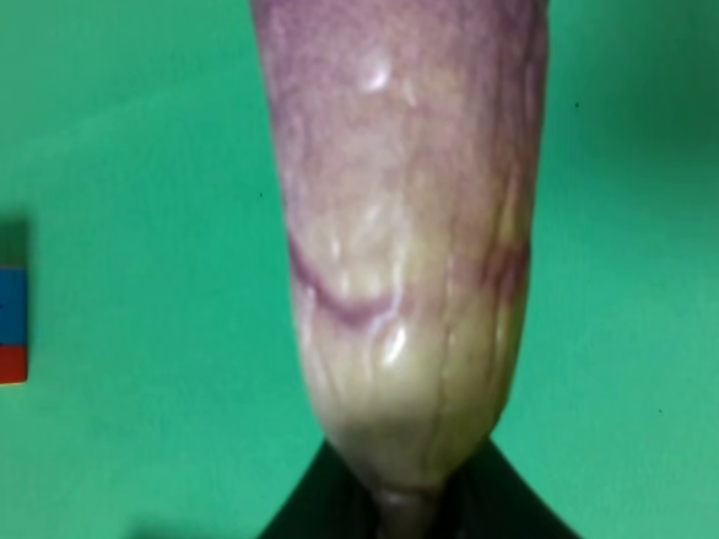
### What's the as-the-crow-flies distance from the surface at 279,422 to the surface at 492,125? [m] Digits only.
0.244

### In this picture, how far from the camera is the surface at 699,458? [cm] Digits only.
25.7

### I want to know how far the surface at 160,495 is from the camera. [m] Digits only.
0.322

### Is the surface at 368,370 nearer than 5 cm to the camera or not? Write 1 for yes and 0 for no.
0

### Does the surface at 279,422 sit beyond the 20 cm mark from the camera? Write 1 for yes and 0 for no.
1

